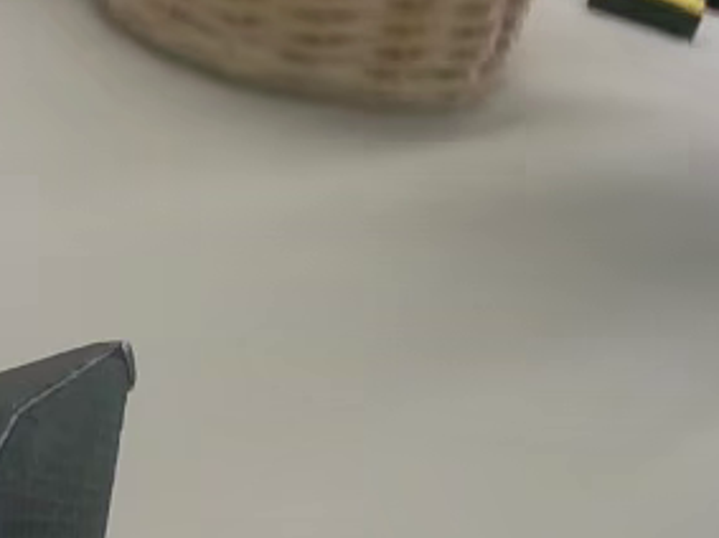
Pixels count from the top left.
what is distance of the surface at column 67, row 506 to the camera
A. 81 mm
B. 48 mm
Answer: A
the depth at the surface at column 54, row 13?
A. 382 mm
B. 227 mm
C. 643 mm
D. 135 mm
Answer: A
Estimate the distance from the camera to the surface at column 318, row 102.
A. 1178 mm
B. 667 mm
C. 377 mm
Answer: C
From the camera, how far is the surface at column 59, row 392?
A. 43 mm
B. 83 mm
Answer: B
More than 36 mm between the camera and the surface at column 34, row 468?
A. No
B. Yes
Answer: B
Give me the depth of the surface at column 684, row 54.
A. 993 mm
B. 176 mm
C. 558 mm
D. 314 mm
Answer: C
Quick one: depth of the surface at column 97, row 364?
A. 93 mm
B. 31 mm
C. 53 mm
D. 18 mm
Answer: A
